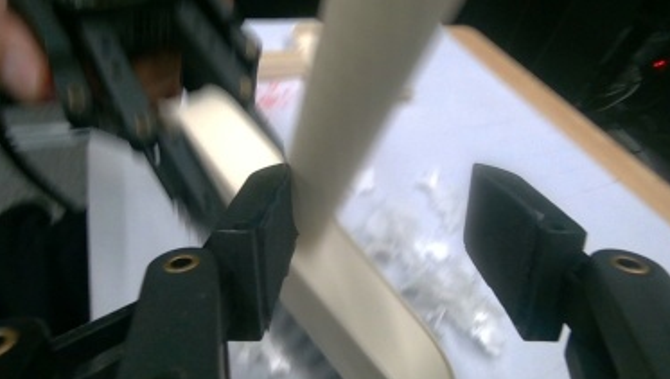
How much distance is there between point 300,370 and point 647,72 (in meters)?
2.007

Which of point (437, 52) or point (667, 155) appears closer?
point (437, 52)

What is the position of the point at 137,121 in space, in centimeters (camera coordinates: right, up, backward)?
(-7.0, 2.4, -14.1)

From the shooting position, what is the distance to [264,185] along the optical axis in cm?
8.7

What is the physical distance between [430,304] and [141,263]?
0.204m

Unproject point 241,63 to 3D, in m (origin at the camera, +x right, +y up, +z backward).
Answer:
(-0.041, 0.055, -0.171)

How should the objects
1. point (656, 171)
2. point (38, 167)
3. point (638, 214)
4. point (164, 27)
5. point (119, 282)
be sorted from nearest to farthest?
point (164, 27)
point (119, 282)
point (638, 214)
point (38, 167)
point (656, 171)

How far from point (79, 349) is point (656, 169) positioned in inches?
83.43

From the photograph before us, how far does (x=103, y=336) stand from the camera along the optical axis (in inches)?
2.52

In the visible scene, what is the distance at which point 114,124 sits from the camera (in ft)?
0.488

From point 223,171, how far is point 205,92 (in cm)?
5.7

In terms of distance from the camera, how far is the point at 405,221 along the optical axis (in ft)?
1.085

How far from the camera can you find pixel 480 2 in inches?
56.79

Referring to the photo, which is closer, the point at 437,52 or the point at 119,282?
the point at 119,282

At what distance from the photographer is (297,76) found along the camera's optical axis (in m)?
0.457

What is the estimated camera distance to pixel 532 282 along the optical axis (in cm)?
7.4

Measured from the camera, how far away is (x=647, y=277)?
0.061m

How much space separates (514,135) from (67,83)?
429 millimetres

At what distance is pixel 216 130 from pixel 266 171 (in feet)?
0.221

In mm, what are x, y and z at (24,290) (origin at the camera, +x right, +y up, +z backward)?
(-226, -73, -293)

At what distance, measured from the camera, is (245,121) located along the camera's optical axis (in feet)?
0.525

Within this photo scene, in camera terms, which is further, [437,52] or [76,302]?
[437,52]

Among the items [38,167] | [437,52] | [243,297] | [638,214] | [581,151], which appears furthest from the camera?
[38,167]
